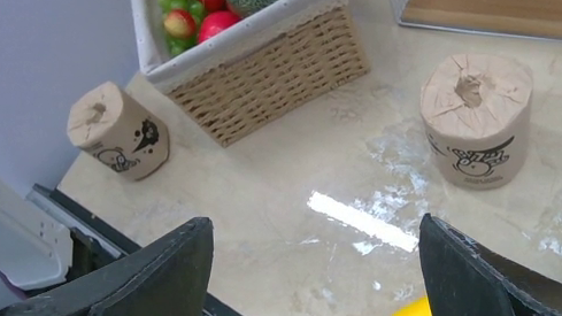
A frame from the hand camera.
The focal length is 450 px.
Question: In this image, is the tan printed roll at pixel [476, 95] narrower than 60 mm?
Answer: Nope

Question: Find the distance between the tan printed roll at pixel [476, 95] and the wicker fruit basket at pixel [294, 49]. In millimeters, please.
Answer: Around 233 mm

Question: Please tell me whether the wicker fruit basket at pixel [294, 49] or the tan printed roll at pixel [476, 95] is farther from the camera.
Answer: The wicker fruit basket

